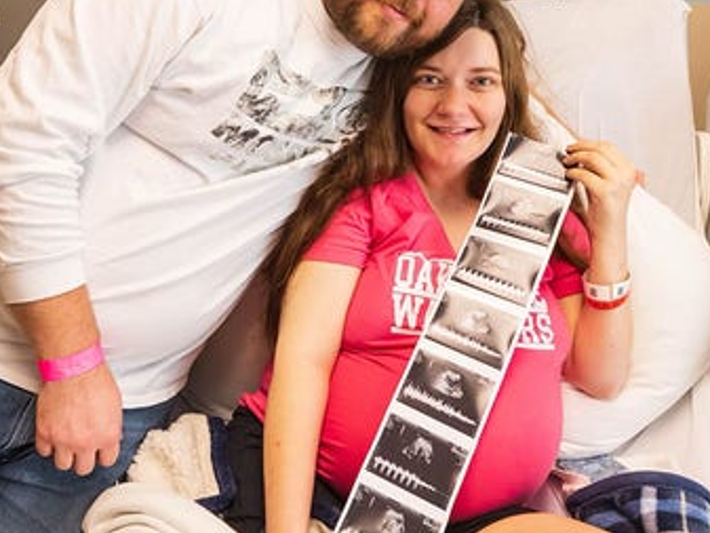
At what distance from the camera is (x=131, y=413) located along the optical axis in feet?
4.42

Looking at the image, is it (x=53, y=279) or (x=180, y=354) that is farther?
(x=180, y=354)

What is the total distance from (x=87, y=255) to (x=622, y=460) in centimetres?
81

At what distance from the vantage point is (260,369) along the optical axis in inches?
58.0

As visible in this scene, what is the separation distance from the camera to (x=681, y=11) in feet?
5.55

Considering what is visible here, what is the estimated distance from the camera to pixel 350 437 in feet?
4.13

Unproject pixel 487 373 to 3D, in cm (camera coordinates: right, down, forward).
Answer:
(17, 14, 122)

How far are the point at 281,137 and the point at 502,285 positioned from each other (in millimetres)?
353

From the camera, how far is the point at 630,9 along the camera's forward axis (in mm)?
1686

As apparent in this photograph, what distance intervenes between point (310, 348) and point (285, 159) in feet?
0.85

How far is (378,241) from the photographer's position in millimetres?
1337

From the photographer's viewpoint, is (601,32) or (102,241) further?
(601,32)

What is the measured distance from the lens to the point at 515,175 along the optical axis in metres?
1.34

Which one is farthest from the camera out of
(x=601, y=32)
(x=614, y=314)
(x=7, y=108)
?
(x=601, y=32)

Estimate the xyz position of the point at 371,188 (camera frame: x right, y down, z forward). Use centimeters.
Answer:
(2, -11, 134)

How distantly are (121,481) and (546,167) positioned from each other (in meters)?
0.75

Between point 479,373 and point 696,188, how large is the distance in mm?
569

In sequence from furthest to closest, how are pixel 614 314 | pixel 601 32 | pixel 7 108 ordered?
pixel 601 32, pixel 614 314, pixel 7 108

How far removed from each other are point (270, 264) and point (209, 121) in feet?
0.82

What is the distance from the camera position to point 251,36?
3.88 feet

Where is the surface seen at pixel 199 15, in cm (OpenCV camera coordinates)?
(-19, -30, 114)

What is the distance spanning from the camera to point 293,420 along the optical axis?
1218mm
